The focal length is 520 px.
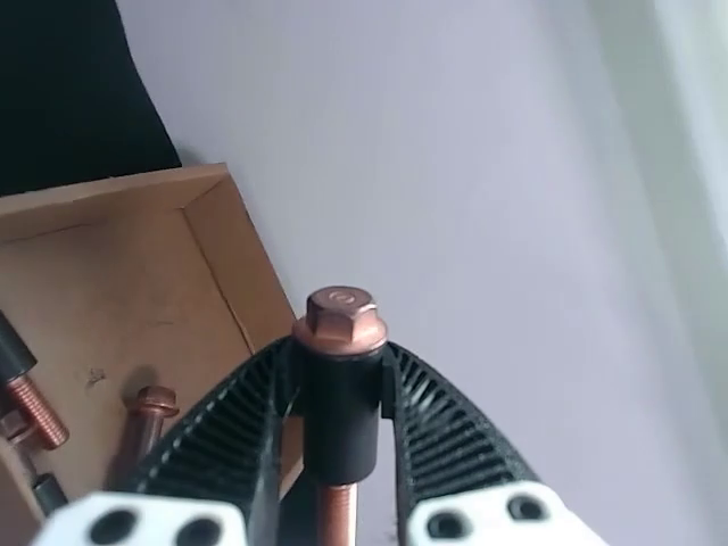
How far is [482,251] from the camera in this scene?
0.874 feet

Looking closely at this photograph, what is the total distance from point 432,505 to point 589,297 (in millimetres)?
207

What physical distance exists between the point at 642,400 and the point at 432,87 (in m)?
0.192

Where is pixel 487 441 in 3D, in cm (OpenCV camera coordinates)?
(2.3, 3.2, 9.4)

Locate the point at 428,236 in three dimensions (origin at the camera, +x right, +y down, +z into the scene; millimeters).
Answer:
(36, -15, 272)

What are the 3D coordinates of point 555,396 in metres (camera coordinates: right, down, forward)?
(0.105, 0.071, 0.281)

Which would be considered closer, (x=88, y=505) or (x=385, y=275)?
(x=88, y=505)

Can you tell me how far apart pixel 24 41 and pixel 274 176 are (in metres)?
0.144

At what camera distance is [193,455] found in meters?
0.089

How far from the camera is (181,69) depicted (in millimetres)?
282

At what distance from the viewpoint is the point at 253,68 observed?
0.271 meters

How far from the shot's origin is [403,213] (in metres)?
0.272

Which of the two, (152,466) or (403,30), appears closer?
(152,466)

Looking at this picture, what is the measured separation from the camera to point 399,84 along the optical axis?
0.252 meters

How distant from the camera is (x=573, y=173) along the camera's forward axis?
0.794 feet

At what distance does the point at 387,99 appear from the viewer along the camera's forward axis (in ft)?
0.839

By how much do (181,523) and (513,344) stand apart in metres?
0.232

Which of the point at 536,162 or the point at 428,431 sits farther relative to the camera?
the point at 536,162

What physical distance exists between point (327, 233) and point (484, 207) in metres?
0.087

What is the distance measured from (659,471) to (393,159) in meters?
0.219

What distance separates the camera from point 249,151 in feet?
0.939
